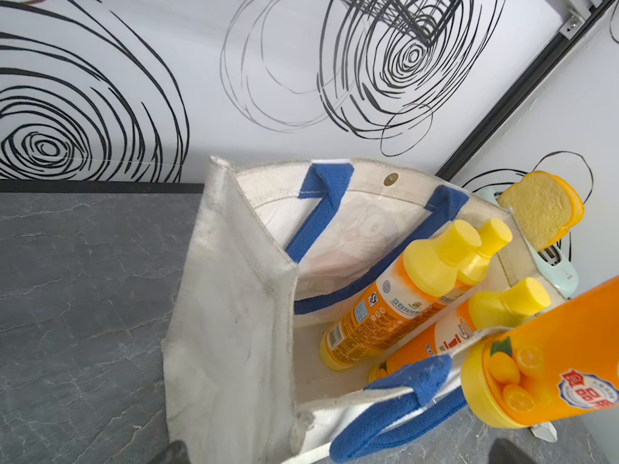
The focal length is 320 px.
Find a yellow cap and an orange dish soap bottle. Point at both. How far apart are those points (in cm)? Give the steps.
Yellow cap: pixel (432, 258), depth: about 27.7 cm
Orange dish soap bottle: pixel (413, 283), depth: about 28.6 cm
Difference in the image plane: about 2.6 cm
Depth difference = 28.6 - 27.7 = 0.9 cm
Distance = sqrt(difference in the image plane^2 + depth difference^2) = sqrt(2.6^2 + 0.9^2) = 2.8 cm
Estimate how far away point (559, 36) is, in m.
0.599
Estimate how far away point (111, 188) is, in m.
0.404
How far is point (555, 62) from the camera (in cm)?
61.5
